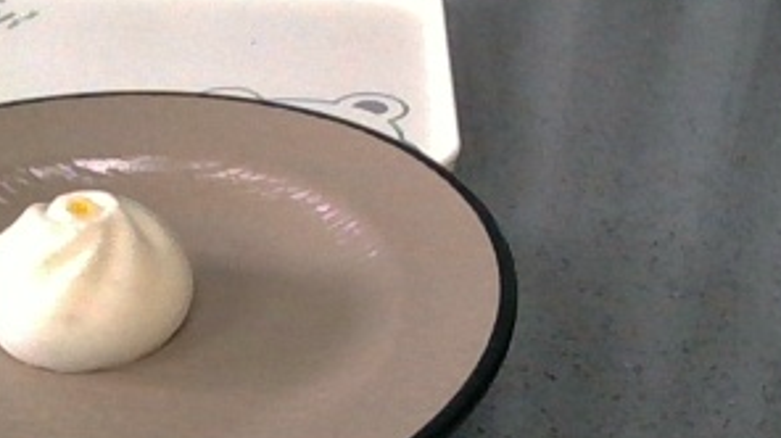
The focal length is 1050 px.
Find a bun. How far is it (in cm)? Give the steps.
Position in the image: (83, 281)
Edges: (53, 202), (113, 368)
Span in the image = √((113 - 53)² + (368 - 202)²) = 177 px
True span ≈ 4.7 cm
Distance = focal length · true span / span in the image = 1050 · 4.7 / 177 = 27.9 cm
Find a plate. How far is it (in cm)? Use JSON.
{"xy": [333, 315], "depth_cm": 30.0}
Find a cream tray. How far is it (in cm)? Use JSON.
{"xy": [122, 38], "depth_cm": 58.4}
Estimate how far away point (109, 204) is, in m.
0.284
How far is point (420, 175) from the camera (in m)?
0.330
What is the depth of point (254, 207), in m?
0.347
